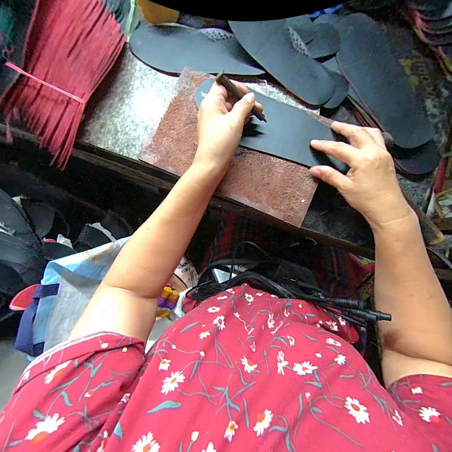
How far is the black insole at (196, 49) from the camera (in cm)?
35.0
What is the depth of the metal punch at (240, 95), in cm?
27.3
